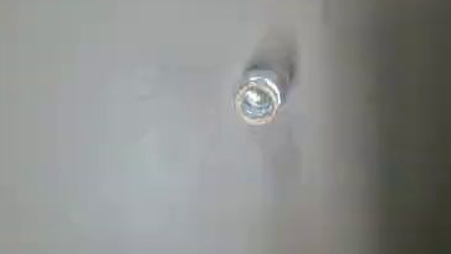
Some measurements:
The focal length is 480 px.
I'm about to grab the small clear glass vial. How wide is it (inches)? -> 2.2 in
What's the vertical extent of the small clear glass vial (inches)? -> 1.1 in
